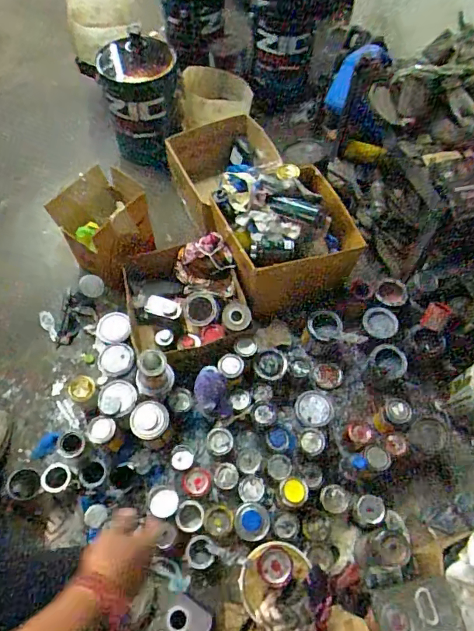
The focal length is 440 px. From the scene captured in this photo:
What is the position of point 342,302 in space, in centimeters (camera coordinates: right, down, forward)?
(34.2, -4.1, 144.0)

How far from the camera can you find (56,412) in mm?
1360

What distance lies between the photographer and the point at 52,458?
126.3cm

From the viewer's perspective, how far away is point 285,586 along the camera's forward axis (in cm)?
96.8

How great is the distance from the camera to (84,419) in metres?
1.361

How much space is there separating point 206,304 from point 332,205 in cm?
51.4

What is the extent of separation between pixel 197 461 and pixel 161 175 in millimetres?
1013

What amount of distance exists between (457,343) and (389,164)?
1.855 ft

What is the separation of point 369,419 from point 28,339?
1.183m

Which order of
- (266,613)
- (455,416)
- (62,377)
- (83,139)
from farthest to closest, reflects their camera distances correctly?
(83,139) > (62,377) > (455,416) > (266,613)

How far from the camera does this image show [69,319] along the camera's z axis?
1.571 m

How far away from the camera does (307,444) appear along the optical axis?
4.025ft

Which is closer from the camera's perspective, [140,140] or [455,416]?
[455,416]

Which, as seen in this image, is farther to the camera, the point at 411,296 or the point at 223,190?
the point at 223,190

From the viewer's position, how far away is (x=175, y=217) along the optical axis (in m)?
1.662

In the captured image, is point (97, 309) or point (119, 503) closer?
point (119, 503)

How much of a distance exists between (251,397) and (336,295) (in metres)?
0.425

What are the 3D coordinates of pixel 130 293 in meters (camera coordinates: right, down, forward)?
(-0.369, -0.076, 1.540)

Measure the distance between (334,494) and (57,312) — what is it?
1.094 metres

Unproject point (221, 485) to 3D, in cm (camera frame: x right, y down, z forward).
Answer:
(-4.4, 47.9, 125.1)

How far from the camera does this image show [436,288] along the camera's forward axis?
1331 millimetres

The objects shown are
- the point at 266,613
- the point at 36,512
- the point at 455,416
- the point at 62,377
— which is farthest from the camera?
the point at 62,377

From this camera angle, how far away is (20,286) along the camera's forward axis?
1604 mm
